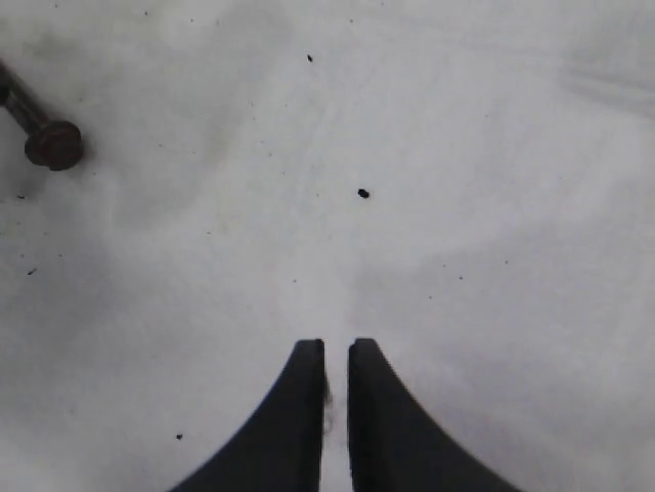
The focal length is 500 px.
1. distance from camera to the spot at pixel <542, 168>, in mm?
173 mm, roughly.
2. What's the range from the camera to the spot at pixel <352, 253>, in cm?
Around 18.3 cm.
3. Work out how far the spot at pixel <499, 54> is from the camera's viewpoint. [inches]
6.9 in, roughly.
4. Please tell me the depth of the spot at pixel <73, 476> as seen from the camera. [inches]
Estimated at 7.9 in.
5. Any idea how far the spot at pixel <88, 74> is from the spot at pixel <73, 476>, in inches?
~6.2 in
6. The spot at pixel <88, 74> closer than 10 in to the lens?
yes
